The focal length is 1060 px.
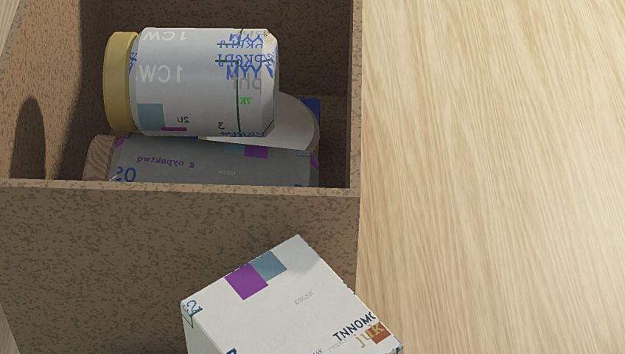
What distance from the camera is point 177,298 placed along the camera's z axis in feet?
1.929

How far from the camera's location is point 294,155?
633 mm

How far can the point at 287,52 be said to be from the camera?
0.842m

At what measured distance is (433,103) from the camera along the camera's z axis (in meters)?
0.874

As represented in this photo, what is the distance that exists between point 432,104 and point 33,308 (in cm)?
39.9

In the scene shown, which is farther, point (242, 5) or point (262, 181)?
point (242, 5)

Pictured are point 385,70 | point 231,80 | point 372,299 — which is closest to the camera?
point 231,80

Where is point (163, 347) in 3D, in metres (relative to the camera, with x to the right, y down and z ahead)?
(-0.089, 0.101, 0.627)

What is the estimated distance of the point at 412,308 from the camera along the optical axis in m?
0.739

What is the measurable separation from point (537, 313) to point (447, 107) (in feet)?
0.684

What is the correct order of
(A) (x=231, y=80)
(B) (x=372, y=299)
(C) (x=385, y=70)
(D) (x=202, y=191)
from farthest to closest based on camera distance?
1. (C) (x=385, y=70)
2. (B) (x=372, y=299)
3. (A) (x=231, y=80)
4. (D) (x=202, y=191)

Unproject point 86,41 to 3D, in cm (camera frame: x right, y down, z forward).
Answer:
(-16.2, -9.7, 76.0)

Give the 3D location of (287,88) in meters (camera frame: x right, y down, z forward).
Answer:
(-0.021, -0.073, 0.871)

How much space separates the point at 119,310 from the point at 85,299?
0.021 metres

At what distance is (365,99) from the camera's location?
2.877 ft

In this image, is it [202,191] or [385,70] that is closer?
[202,191]

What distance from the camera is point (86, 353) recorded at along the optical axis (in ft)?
2.083

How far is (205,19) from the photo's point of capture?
0.819 metres

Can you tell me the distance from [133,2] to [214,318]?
0.389 meters

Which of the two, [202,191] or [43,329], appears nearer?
[202,191]

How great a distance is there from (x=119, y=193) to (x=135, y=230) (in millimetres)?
29

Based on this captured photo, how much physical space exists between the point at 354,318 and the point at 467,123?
15.75 inches

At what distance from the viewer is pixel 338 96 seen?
87.5cm
